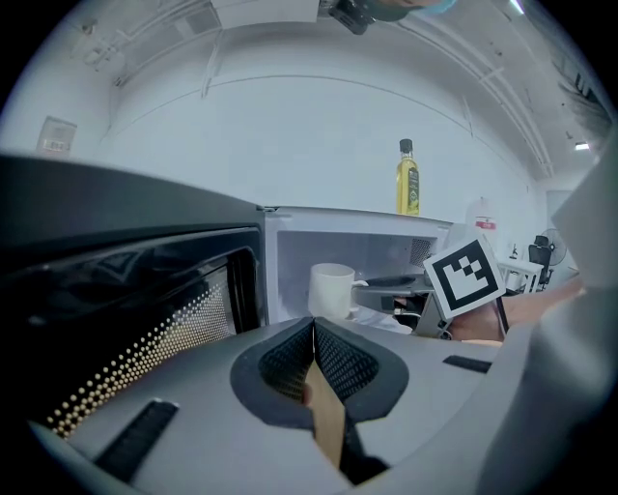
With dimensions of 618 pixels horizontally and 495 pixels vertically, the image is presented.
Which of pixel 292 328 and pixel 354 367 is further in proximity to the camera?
pixel 292 328

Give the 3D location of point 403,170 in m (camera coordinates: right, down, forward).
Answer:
(0.220, -0.182, 0.291)

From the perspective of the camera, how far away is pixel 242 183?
42.5 centimetres

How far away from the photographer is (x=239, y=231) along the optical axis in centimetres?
10.3

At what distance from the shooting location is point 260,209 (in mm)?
143

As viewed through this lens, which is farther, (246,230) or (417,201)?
(417,201)

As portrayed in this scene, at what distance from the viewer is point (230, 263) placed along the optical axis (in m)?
0.12

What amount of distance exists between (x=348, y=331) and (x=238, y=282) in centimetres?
10.1

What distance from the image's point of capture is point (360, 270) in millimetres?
482

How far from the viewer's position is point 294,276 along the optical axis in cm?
45.5

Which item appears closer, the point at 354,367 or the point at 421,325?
the point at 354,367

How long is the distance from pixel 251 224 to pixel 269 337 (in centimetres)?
9.3

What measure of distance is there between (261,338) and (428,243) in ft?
1.01

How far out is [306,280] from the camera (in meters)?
0.46

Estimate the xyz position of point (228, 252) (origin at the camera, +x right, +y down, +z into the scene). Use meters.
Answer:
(-0.056, 0.004, 0.091)

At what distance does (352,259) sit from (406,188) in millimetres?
269

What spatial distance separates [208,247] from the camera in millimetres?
70

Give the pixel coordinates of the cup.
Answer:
[332,289]
